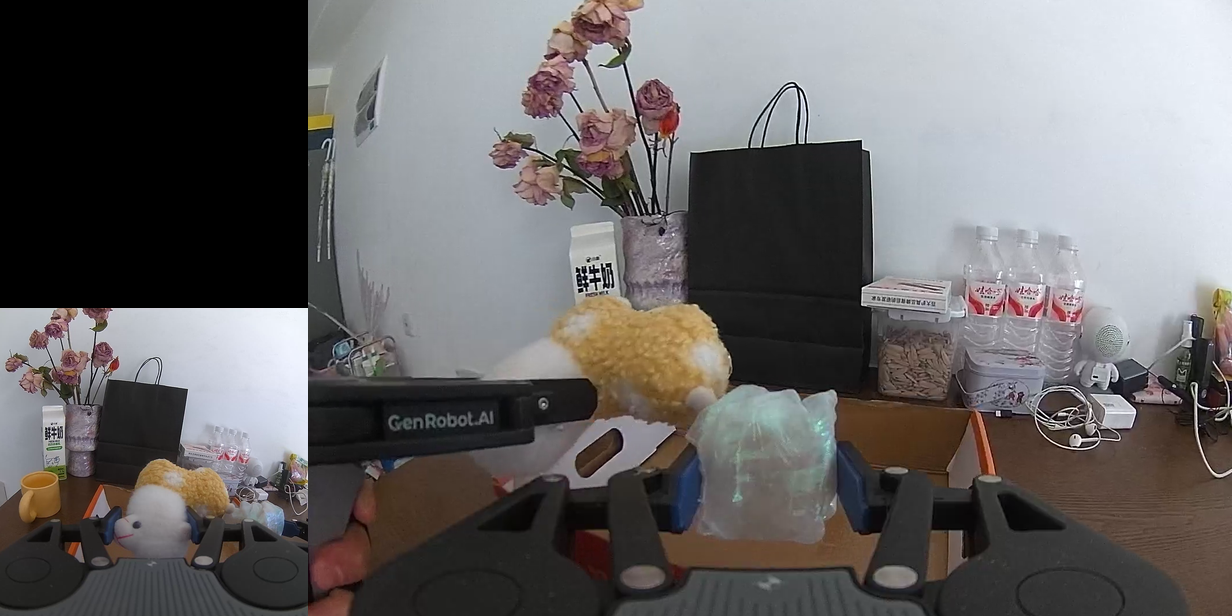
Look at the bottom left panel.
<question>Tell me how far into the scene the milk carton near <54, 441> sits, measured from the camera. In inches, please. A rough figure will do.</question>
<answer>18 inches</answer>
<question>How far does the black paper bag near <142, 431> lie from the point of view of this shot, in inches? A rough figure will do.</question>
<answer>21 inches</answer>
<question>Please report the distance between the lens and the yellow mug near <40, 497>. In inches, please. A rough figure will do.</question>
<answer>12 inches</answer>
